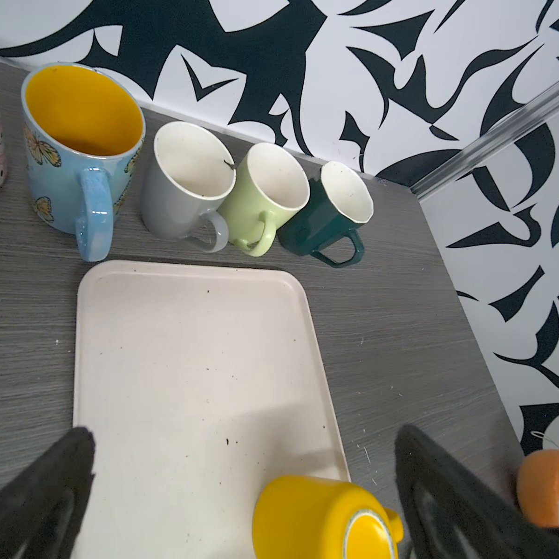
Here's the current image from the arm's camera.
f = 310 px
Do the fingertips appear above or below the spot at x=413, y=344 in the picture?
The fingertips appear below the spot at x=413, y=344 in the picture.
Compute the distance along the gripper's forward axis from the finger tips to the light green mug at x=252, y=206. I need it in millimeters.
261 mm more.
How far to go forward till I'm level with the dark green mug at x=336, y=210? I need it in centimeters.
Approximately 28.2 cm.
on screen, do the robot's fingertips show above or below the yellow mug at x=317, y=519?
In the image, the robot's fingertips are above the yellow mug at x=317, y=519.
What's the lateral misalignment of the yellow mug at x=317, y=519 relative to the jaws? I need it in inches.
Just about 2.3 in right.
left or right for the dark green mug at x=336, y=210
Confirmed: right.
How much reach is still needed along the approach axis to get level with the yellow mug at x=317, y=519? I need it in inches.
Roughly 2.6 in.
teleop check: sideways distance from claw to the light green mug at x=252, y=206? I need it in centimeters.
Just about 1.5 cm right.
